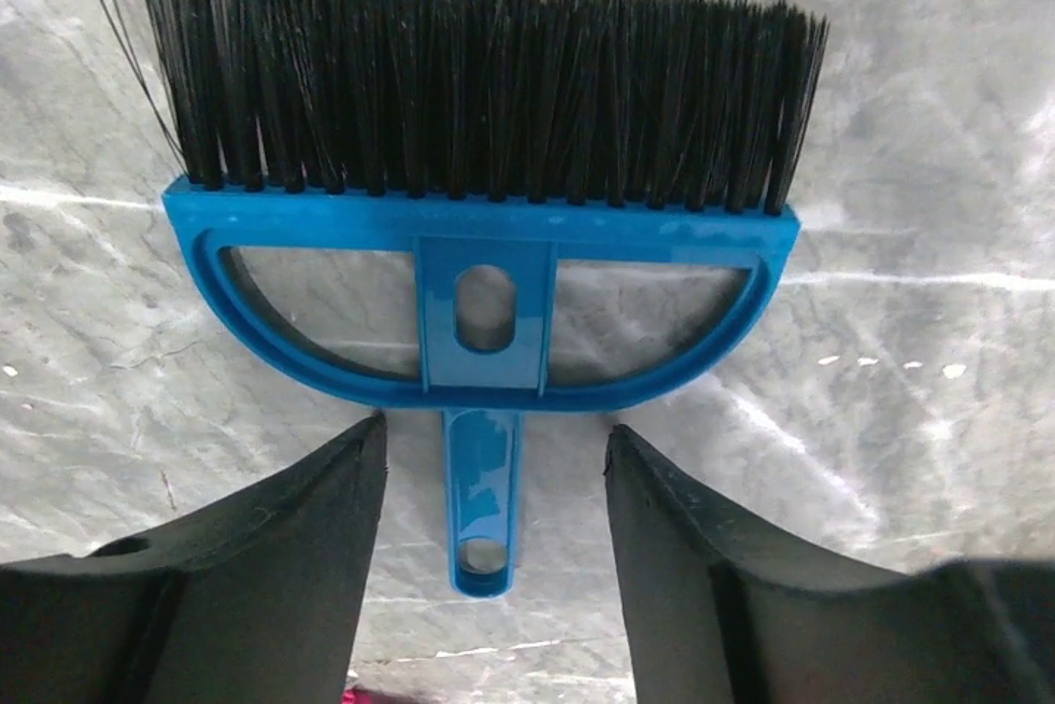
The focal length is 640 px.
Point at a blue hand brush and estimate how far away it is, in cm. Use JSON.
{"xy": [515, 136], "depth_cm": 10.2}
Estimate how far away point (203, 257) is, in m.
0.114
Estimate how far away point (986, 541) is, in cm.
18.1
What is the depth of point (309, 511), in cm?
9.7
